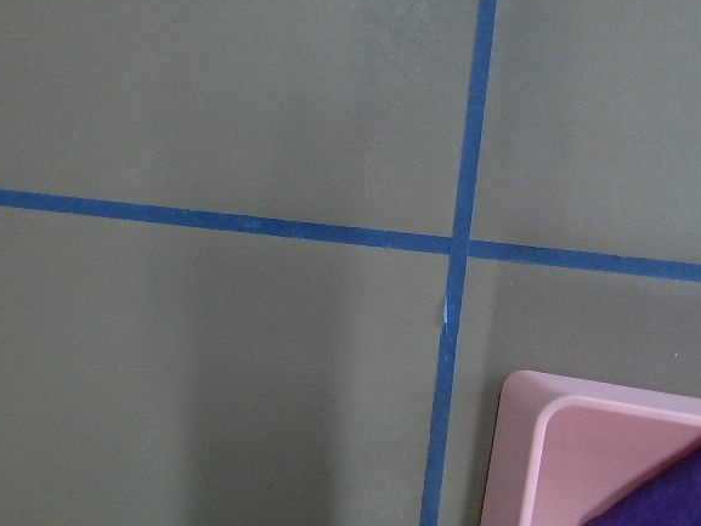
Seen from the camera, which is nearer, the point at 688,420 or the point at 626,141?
the point at 688,420

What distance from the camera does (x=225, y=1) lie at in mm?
326

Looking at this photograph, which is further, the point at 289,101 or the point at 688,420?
the point at 289,101

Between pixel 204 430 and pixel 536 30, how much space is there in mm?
298

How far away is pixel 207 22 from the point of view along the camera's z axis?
327 millimetres

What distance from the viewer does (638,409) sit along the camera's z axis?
21.6cm

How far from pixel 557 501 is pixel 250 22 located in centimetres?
32.4

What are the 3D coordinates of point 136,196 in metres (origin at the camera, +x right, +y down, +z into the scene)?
(-0.125, -0.039, 0.331)

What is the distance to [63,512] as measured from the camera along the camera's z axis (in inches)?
13.22

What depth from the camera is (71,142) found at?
33.3 cm

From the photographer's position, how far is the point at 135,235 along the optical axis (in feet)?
1.084

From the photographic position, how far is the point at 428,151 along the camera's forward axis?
0.320 meters

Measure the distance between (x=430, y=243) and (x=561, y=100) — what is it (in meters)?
0.110

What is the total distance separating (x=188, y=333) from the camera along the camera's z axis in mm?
329

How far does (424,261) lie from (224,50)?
6.67 inches

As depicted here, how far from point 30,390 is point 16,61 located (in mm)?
196

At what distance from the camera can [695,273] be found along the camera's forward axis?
0.313 m

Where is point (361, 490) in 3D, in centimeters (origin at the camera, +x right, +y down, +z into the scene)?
(0.6, 13.1, 32.6)

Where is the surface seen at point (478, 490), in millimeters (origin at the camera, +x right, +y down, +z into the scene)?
(73, 130, 322)

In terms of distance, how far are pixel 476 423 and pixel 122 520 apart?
0.707 feet
